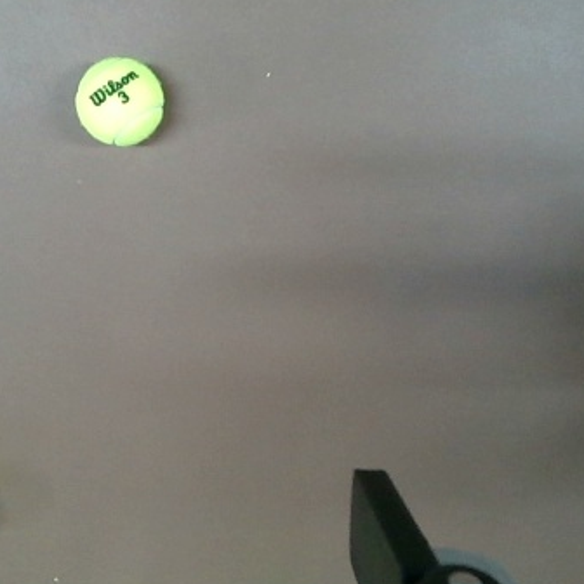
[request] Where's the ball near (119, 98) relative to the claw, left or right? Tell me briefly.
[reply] Left, as far as I can tell.
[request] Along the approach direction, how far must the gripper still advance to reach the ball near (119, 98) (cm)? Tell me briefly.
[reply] Still 35.6 cm.
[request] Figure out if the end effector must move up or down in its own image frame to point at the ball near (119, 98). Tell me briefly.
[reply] Up, in its own frame.
